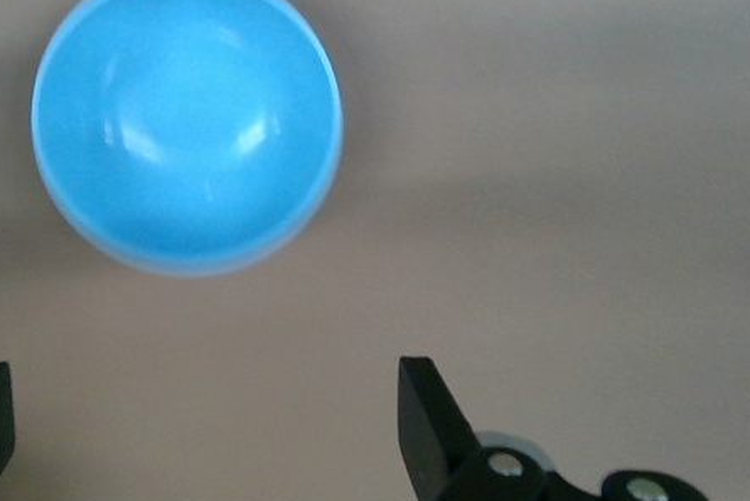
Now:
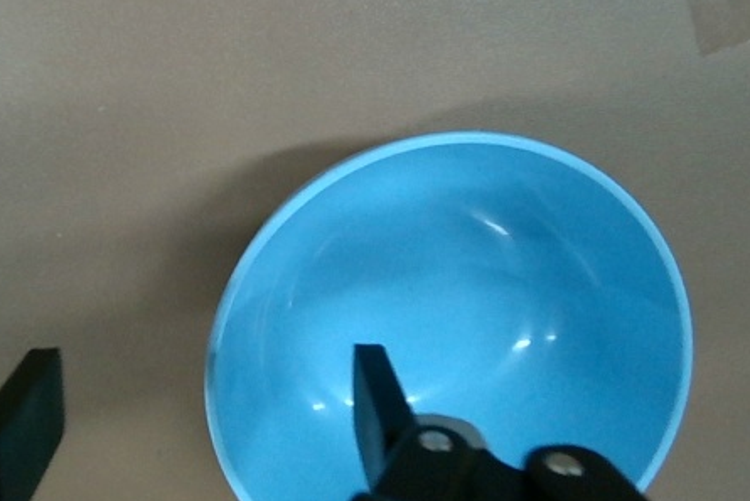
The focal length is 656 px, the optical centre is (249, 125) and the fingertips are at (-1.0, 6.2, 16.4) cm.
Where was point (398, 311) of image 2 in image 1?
[180, 99]
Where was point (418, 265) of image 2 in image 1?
[197, 69]
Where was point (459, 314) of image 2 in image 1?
[219, 109]
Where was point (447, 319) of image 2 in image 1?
[209, 110]
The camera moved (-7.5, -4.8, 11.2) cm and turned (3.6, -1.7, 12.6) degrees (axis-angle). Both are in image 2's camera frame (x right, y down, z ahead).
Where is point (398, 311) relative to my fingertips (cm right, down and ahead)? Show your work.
Same point in image 1: (180, 99)
Lens distortion: small
Without the rotation = (180, 99) rotated by (-3.6, 1.7, -12.6) degrees = (200, 153)
Shift in x = 200 - 398 = -198 px
Pixels from centre = 200 - 249 = -49 px
Depth = (focal length * move right - pixels from centre * move ahead) / shift = (656 * (-7.5) - (-49) * 11.2) / (-198) = (-4920 - (-548.8)) / (-198) = -4371.2 / (-198) = 22.1 cm
Right of the camera = (x - centre x) * depth / focal length = (398 - 249) * 22.1 / 656 = 5.0 cm
Down from the camera = (y - centre y) * depth / focal length = (311 - 125) * 22.1 / 656 = 6.3 cm
From the fingertips = (right, down, depth) - fingertips = (5.0, 6.3, 22.1) - (-1.0, 6.2, 16.4) = (6.0, 0.1, 5.7) cm
Between the fingers? no
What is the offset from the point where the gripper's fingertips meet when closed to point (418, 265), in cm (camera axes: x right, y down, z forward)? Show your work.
Same point in image 1: (197, 69)
Lens distortion: small
Without the rotation = (197, 69) rotated by (-3.6, 1.7, -12.6) degrees = (210, 121)
Shift in x = 210 - 418 = -208 px
Pixels from centre = 210 - 249 = -39 px
Depth = (focal length * move right - pixels from centre * move ahead) / shift = (656 * (-7.5) - (-39) * 11.2) / (-208) = (-4920 - (-436.8)) / (-208) = -4483.2 / (-208) = 21.6 cm
Right of the camera = (x - centre x) * depth / focal length = (418 - 249) * 21.6 / 656 = 5.6 cm
Down from the camera = (y - centre y) * depth / focal length = (265 - 125) * 21.6 / 656 = 4.6 cm
From the fingertips = (right, down, depth) - fingertips = (5.6, 4.6, 21.6) - (-1.0, 6.2, 16.4) = (6.6, -1.6, 5.2) cm
Between the fingers? no
